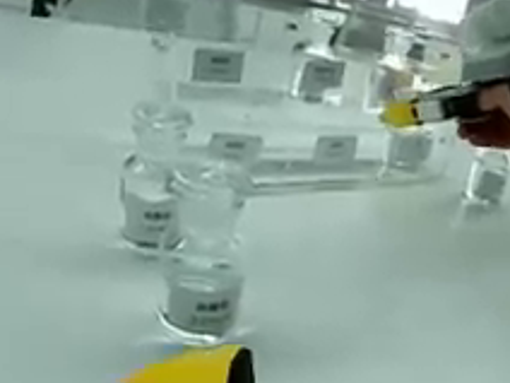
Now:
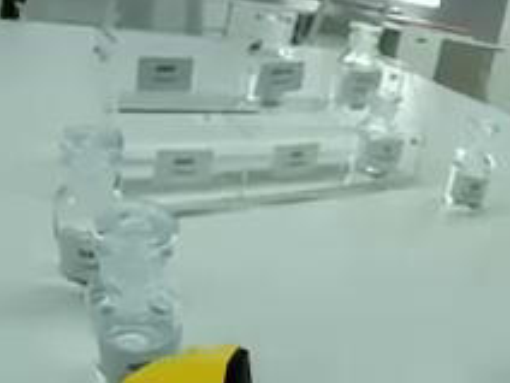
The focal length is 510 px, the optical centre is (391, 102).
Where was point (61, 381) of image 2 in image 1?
[122, 333]
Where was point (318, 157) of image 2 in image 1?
[356, 151]
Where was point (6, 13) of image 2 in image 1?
[37, 13]
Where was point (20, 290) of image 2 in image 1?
[83, 249]
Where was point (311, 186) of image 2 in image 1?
[347, 176]
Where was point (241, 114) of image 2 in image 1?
[286, 107]
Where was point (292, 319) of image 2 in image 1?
[335, 283]
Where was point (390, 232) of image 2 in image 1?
[421, 218]
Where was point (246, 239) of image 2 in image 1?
[290, 217]
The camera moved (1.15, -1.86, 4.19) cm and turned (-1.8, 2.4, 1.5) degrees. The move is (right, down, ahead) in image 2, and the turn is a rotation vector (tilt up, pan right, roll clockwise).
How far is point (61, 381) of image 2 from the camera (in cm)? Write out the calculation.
In image 1: (122, 333)
Lens distortion: too large to triangulate
Estimated depth ~ 17.5 cm
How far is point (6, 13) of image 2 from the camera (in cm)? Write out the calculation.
In image 1: (37, 13)
Lens distortion: too large to triangulate
Estimated depth ~ 179.4 cm
